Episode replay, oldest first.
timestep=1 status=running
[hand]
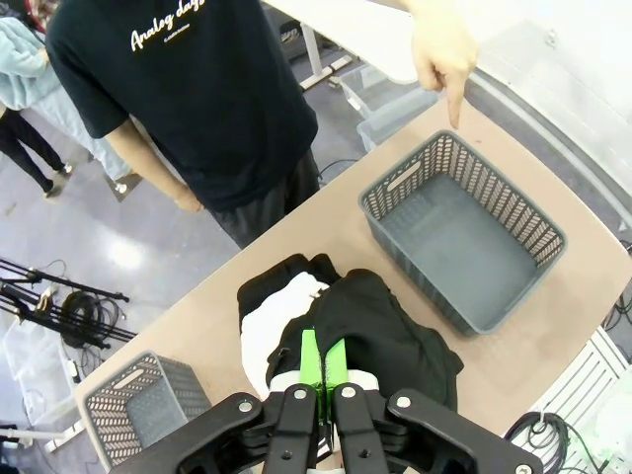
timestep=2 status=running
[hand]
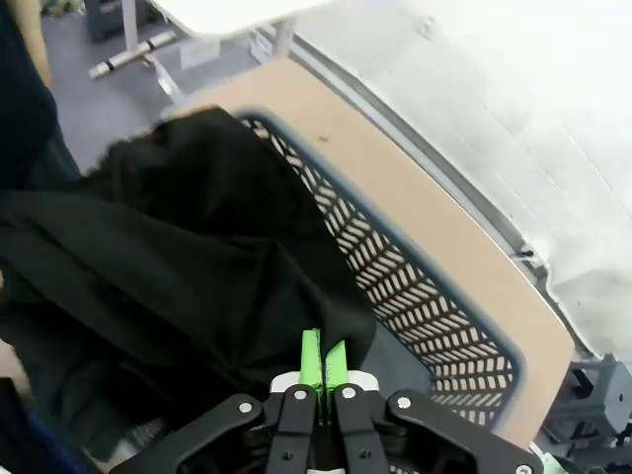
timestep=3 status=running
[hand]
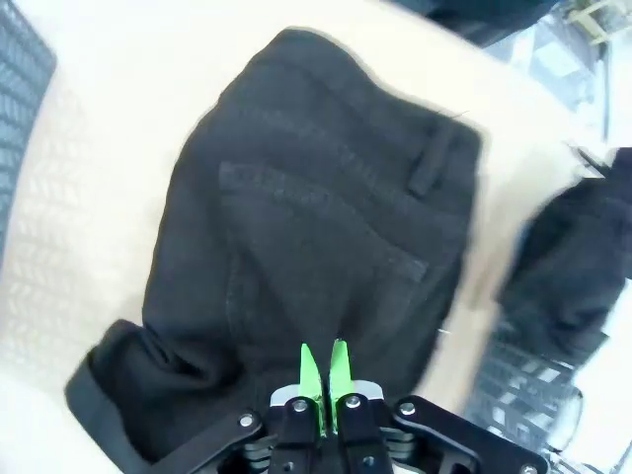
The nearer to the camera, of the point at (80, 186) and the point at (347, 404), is the point at (347, 404).
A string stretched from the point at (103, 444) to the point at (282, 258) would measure 10.5 centimeters.
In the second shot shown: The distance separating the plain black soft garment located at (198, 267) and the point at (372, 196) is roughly 24.9 centimeters.
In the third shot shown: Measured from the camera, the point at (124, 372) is 12.3 centimeters away.
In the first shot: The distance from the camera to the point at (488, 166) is 54.9 centimeters.
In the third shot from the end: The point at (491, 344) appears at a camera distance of 55.3 centimeters.
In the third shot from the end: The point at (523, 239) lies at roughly 58.3 centimeters from the camera.
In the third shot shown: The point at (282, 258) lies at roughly 12.0 centimeters from the camera.
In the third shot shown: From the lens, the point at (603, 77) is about 137.1 centimeters away.
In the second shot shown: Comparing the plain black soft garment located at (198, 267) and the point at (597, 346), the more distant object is the point at (597, 346).
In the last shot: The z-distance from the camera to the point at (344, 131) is 18.8 centimeters.
